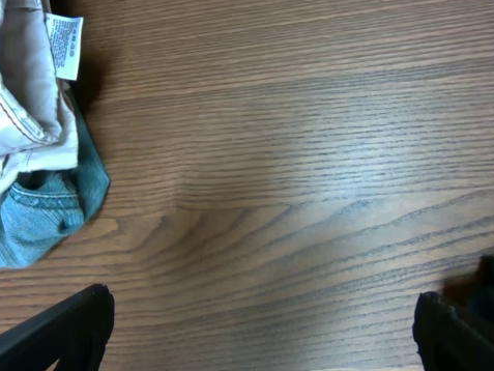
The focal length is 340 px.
Along the gripper's pointing direction, how far is the fingertip plane from the small white tag @ 63,27? -> 14.6 cm.
How far do the fingertips need to slide left or right to match up with the light blue garment @ 52,200? -> 13.0 cm to the left.
Suppose you drive the end effector forward by 23 cm. Would you still come up short of the light blue garment @ 52,200? Reply YES or NO. -> NO.
